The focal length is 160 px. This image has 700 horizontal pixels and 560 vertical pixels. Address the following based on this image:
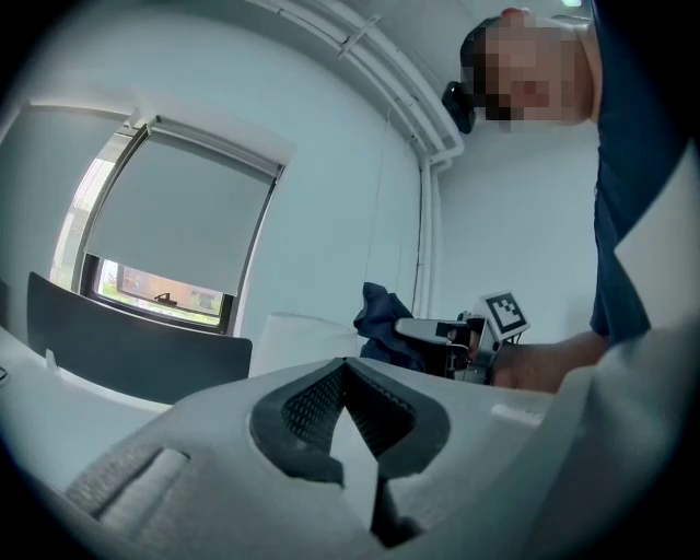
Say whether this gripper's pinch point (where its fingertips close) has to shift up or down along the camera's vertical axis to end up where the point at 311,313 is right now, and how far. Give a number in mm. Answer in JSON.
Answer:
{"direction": "down", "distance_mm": 86}

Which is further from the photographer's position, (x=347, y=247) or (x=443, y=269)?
(x=443, y=269)

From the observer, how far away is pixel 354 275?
0.802 meters

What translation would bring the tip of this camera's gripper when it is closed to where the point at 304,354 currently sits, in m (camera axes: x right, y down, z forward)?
(-0.054, 0.024, 0.045)

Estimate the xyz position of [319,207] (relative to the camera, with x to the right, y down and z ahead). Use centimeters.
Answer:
(-13.1, -30.6, 67.0)

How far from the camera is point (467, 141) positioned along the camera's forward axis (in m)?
1.287

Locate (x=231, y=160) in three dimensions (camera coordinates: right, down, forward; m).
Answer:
(-0.549, -0.546, 0.565)

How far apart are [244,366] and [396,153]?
1.603m

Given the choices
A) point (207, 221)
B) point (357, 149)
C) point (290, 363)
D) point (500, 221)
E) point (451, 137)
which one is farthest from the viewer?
point (451, 137)

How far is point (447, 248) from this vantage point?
1.283 meters

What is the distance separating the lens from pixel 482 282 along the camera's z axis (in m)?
1.034

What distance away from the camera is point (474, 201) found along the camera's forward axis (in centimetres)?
118.5

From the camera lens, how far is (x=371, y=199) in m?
0.893

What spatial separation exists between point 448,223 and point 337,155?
1128mm

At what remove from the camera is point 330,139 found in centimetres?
70.5

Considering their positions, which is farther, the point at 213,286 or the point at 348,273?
the point at 348,273

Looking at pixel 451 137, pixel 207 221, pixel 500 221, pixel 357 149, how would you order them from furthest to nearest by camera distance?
pixel 451 137
pixel 500 221
pixel 357 149
pixel 207 221

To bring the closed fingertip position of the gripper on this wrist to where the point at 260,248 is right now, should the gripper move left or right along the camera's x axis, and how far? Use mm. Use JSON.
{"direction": "left", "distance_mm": 308}

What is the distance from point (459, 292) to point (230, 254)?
1.461m

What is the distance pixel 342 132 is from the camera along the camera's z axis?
759mm

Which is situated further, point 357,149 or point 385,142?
point 385,142

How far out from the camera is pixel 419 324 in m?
0.210

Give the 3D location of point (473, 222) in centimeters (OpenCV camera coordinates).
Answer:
(103.3, -47.3, 116.8)

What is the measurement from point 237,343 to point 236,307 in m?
0.335

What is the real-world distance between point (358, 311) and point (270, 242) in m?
0.511

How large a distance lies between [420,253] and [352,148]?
872 millimetres

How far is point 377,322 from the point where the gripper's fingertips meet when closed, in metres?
0.113
